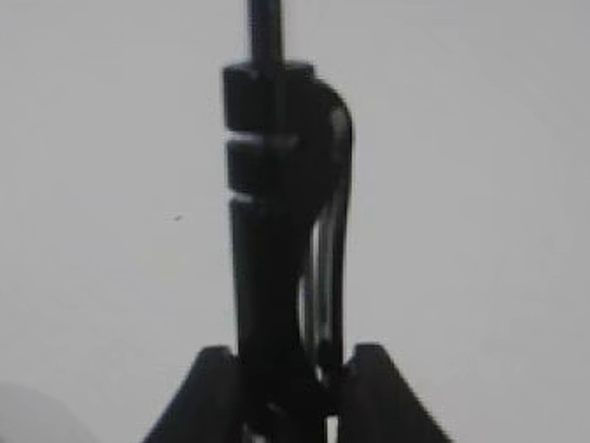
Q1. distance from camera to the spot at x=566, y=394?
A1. 0.353 m

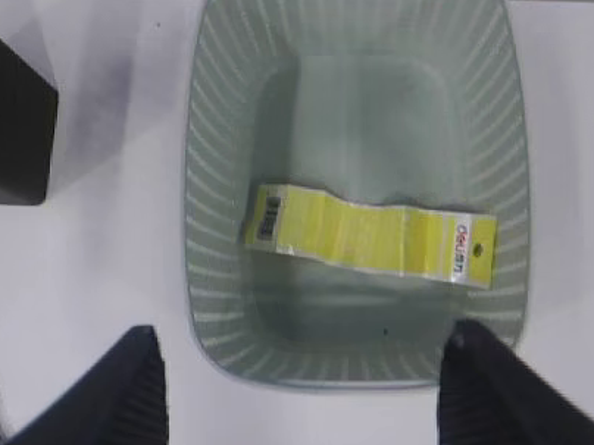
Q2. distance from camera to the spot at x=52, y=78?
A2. 0.442 m

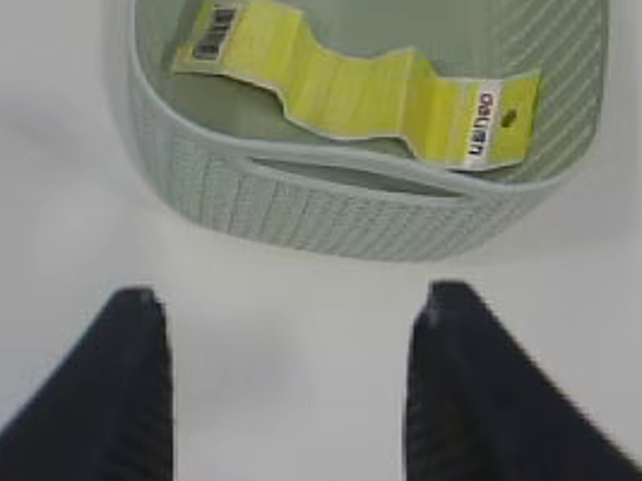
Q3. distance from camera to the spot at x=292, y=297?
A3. 0.414 m

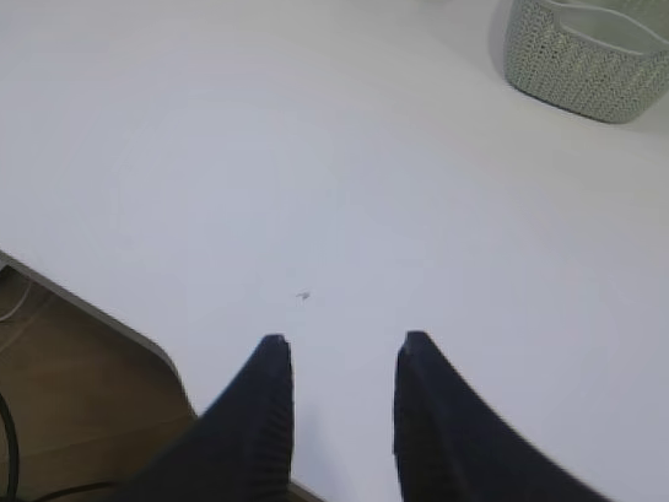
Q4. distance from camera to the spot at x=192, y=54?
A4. 0.501 m

